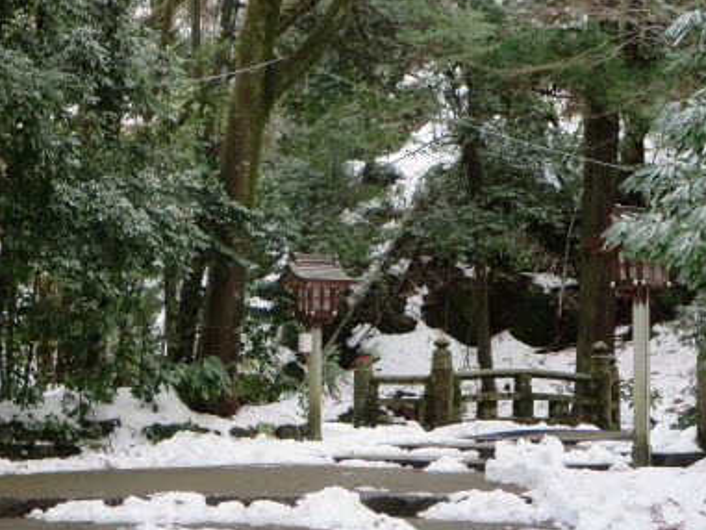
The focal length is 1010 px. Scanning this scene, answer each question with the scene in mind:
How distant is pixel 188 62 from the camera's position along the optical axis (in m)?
13.1

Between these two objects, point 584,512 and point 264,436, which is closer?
point 584,512

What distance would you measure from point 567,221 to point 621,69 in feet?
25.8

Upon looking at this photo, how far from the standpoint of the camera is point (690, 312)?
10061mm

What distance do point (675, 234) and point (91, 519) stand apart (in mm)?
4287

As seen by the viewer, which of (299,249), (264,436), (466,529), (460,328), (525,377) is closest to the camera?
(466,529)

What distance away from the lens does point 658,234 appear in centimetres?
518

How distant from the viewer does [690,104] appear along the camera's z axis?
5.16m

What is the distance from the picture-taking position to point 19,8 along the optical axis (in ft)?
33.6

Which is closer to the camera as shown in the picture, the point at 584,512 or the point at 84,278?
the point at 584,512

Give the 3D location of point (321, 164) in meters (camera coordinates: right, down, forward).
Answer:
(-0.59, -1.89, 18.71)

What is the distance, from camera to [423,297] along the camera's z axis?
2260 cm

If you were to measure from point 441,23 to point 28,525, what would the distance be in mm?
9885

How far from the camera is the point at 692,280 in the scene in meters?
5.30

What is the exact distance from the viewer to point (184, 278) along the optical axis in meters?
12.8

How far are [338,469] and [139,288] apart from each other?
316cm

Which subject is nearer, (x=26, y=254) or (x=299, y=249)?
(x=26, y=254)

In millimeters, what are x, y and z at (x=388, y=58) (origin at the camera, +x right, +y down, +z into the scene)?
(573, -3374, 16359)

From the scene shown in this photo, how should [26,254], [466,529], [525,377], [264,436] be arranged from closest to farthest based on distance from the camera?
[466,529], [26,254], [264,436], [525,377]

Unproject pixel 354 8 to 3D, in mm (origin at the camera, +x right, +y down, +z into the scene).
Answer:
(26, -3745, 14581)

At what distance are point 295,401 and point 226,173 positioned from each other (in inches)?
228

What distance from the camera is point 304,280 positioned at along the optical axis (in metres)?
11.3

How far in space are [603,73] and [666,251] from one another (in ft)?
27.3
